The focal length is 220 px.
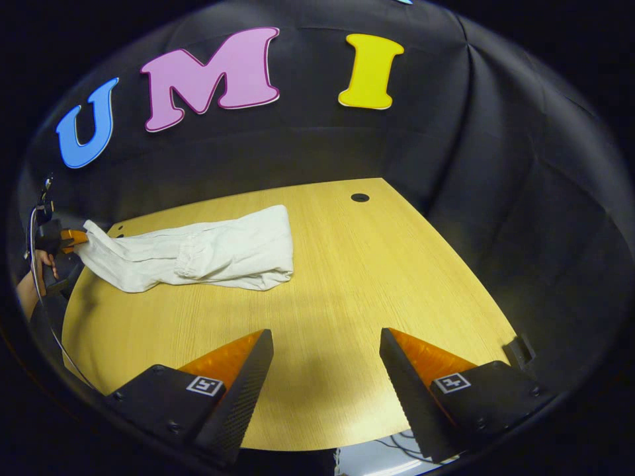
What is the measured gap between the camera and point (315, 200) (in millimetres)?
632

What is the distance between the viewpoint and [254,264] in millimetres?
380

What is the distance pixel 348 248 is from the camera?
0.457 meters

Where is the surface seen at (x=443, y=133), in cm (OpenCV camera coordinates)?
(43.5, -42.1, 55.7)

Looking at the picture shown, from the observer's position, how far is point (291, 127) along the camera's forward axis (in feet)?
1.675

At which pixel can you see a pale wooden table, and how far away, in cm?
[329, 317], 32.5 cm

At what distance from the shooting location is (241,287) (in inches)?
14.95

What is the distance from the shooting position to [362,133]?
0.569 meters

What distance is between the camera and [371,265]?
41.4 cm

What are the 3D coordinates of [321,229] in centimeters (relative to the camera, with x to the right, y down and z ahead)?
(1.1, -2.3, 51.9)

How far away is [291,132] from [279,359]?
23.65 inches

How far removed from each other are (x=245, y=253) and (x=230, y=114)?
407 millimetres

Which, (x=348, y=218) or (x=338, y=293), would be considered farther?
(x=348, y=218)

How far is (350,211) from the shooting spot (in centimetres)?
58.0

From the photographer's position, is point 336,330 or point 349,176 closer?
point 336,330

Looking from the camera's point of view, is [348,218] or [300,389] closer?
[300,389]

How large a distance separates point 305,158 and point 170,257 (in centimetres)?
50.6

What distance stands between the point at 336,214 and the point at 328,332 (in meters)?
0.361
